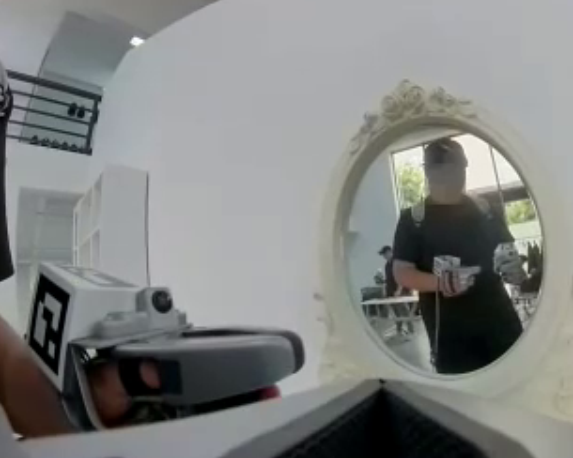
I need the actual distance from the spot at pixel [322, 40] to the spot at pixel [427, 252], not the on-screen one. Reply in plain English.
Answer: Roughly 72.1 centimeters.
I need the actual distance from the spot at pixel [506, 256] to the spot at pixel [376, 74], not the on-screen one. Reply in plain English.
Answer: Roughly 54.7 centimeters.
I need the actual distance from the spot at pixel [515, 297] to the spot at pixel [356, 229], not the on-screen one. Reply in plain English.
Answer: Roughly 39.7 centimeters.
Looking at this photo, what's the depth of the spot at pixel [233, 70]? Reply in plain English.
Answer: Around 113.5 centimeters.
